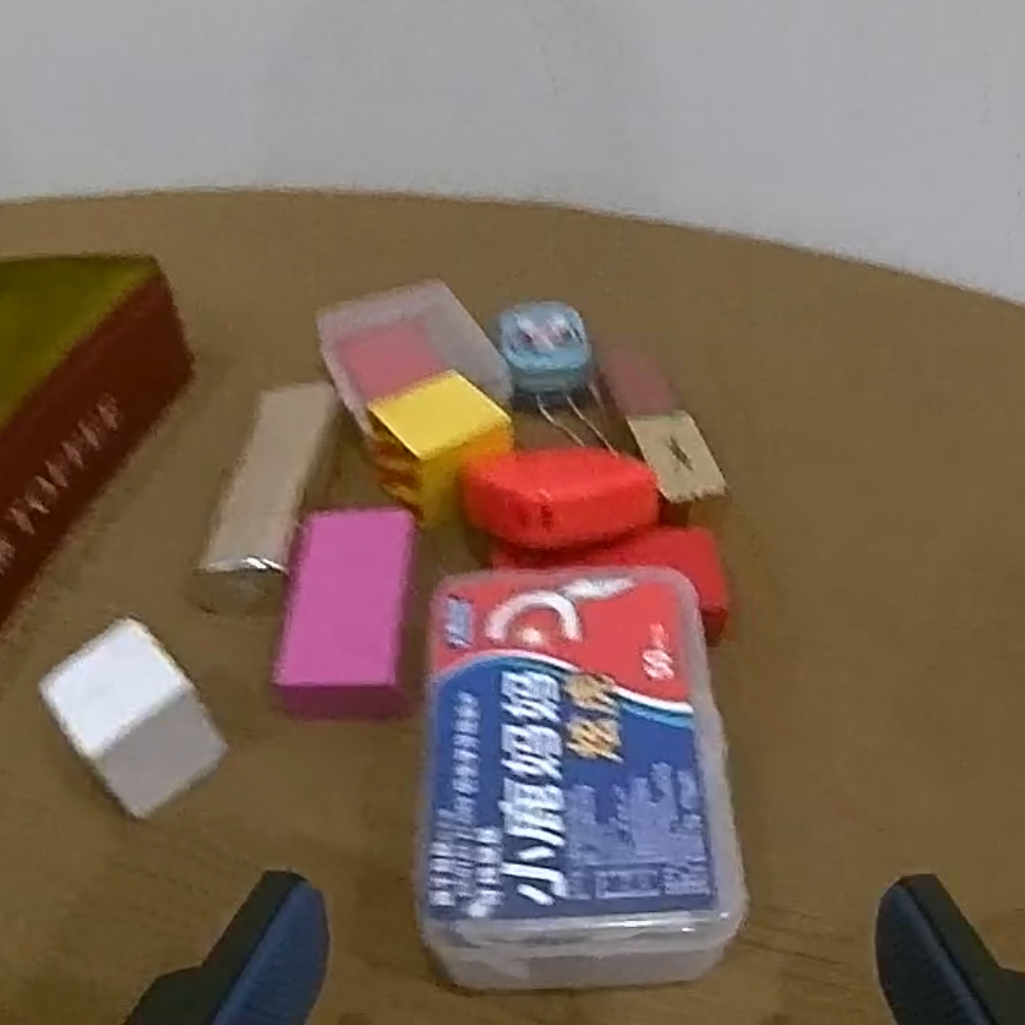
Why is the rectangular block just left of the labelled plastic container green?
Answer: That block is not green; it is pink.
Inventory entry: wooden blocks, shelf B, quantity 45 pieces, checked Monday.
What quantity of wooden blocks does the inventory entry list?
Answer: 45 pieces
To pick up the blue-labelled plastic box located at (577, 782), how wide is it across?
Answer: I'd estimate 6.3 centimetres.
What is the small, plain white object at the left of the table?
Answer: A white cube-shaped block
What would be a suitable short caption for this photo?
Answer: Assorted small items on a brown tabletop
